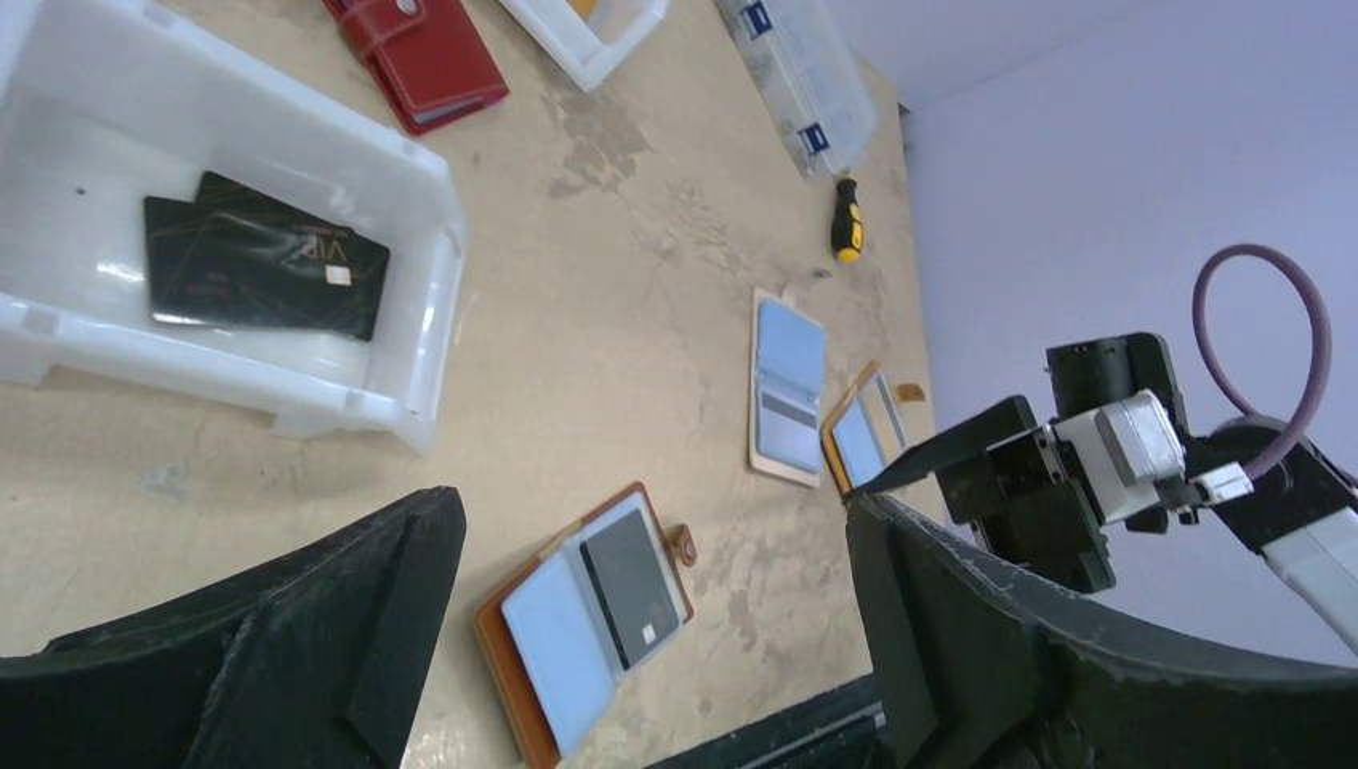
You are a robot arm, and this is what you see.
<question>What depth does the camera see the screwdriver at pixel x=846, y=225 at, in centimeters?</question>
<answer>70.8 cm</answer>
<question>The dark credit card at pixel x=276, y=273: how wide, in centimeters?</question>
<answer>5.1 cm</answer>
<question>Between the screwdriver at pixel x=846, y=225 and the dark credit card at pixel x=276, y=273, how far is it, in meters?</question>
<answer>0.542 m</answer>
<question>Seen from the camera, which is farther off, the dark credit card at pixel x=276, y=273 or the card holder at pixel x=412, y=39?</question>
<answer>The card holder</answer>
